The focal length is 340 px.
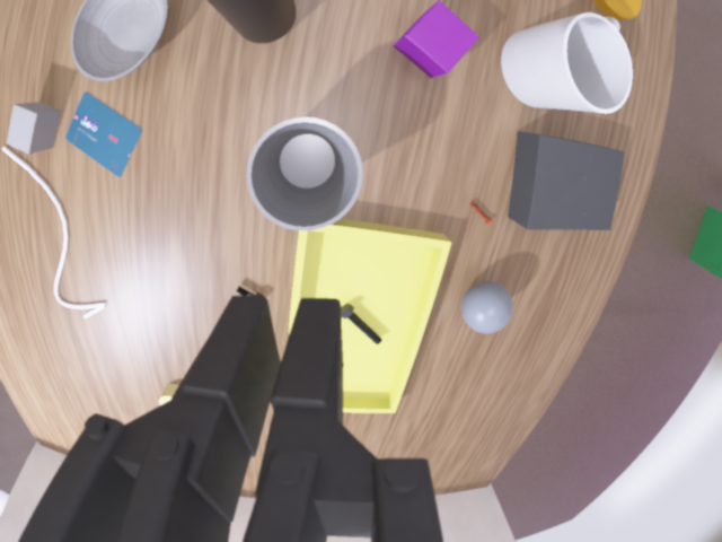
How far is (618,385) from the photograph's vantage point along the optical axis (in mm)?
1908

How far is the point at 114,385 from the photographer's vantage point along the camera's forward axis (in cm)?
36.8

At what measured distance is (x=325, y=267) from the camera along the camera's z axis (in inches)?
12.92

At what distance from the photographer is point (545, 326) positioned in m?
0.412

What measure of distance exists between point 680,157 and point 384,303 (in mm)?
1996

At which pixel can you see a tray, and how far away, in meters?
[377,298], 0.351 meters

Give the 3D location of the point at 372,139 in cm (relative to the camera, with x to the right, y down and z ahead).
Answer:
(1.0, -11.6, 28.3)

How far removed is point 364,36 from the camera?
24.1 cm

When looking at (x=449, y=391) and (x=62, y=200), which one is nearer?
(x=62, y=200)

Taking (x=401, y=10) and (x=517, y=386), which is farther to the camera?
(x=517, y=386)

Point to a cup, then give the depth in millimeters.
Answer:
(305, 174), 286 millimeters

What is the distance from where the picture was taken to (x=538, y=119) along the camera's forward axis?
289 mm

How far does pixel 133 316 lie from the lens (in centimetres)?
32.7

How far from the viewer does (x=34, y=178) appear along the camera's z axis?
238 millimetres

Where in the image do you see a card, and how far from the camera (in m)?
(103, 134), 0.239 m

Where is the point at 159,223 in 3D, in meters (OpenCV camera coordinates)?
(-0.197, -0.047, 0.288)

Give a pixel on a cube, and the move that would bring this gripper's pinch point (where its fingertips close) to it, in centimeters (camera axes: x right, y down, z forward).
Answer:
(437, 41), offset (7.6, -19.1, 13.0)

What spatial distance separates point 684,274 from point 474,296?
240.3cm

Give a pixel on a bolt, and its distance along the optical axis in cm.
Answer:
[246, 291], 32.3 cm

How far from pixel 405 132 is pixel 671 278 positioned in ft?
7.654

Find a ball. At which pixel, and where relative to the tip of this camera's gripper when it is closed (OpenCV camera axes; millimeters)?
(486,306), offset (143, 20, 237)

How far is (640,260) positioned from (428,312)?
1.809 meters

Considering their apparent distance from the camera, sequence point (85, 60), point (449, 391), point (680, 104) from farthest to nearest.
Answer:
point (680, 104) > point (449, 391) > point (85, 60)
